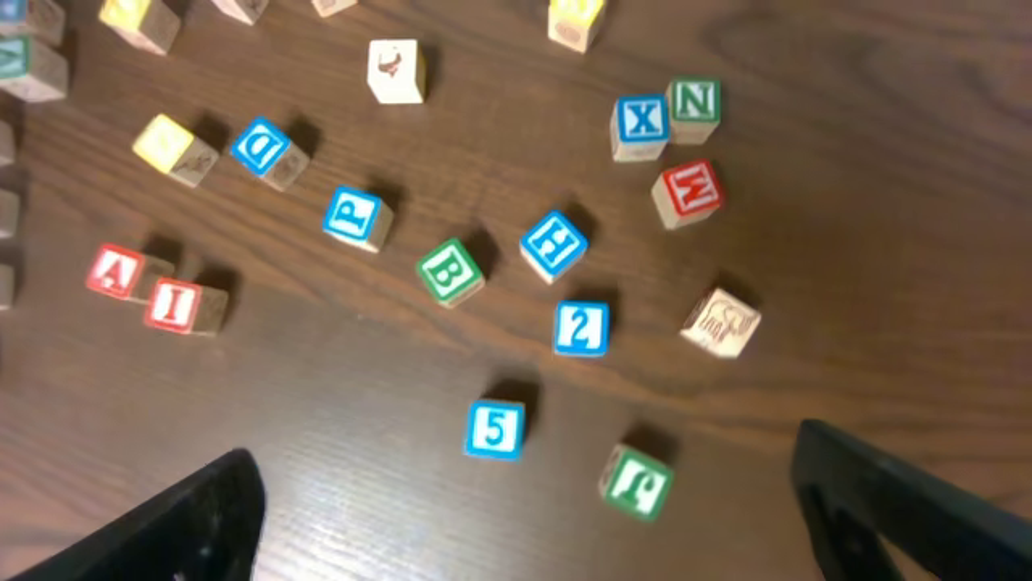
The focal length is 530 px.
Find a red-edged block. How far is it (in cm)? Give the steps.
Pixel: (686, 191)
Opposite edges: (657, 206), (717, 181)
Span in the image = sqrt((717 - 657)**2 + (206 - 181)**2) = 65 px
True span ~ 3.7 cm
Depth = focal length * true span / span in the image = 530 * 3.7 / 65 = 30.2 cm
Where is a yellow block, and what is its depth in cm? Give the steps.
Pixel: (163, 142)
Opposite edges: (148, 162), (177, 124)
Span in the image = sqrt((177 - 148)**2 + (162 - 124)**2) = 48 px
True span ~ 3.1 cm
Depth = focal length * true span / span in the image = 530 * 3.1 / 48 = 34.2 cm
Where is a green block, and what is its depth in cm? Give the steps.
Pixel: (636, 481)
Opposite edges: (605, 468), (665, 498)
Span in the image = sqrt((665 - 605)**2 + (498 - 468)**2) = 67 px
True span ~ 3.6 cm
Depth = focal length * true span / span in the image = 530 * 3.6 / 67 = 28.5 cm
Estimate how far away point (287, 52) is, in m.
0.373
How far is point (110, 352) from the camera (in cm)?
34.8
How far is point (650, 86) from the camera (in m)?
0.357
